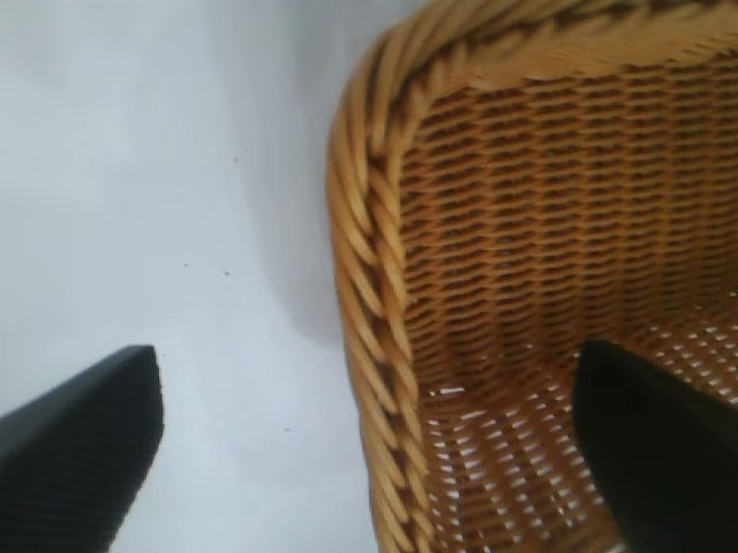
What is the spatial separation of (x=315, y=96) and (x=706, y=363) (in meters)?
0.21

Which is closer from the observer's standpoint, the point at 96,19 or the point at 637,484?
the point at 637,484

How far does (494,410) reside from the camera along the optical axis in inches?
10.18

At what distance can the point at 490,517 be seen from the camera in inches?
8.62

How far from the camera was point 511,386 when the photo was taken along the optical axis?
26.7 centimetres

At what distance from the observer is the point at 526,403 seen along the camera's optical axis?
0.854 ft

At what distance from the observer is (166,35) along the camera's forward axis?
0.609 ft

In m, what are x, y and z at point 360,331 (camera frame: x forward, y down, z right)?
(0.138, 0.016, -0.004)

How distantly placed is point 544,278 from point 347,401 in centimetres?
10.1

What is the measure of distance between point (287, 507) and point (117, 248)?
5.66 inches

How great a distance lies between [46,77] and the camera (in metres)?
0.18

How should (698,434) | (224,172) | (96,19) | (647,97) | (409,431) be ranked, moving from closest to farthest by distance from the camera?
(698,434)
(409,431)
(96,19)
(224,172)
(647,97)

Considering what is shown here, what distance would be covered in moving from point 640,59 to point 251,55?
0.473ft

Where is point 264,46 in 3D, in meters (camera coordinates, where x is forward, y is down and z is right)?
(0.198, -0.071, -0.037)

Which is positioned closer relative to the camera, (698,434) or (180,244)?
(698,434)

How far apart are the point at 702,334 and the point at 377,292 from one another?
0.729 ft

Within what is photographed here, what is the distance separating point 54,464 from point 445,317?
0.587ft

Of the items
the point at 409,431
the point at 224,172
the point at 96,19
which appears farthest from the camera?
the point at 224,172

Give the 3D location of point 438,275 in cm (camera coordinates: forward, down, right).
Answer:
(23.9, 0.6, 2.5)

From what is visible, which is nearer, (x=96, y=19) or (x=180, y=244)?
(x=96, y=19)

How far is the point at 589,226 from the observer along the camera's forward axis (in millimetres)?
255

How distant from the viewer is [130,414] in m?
0.11

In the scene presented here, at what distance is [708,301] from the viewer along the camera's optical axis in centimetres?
30.1
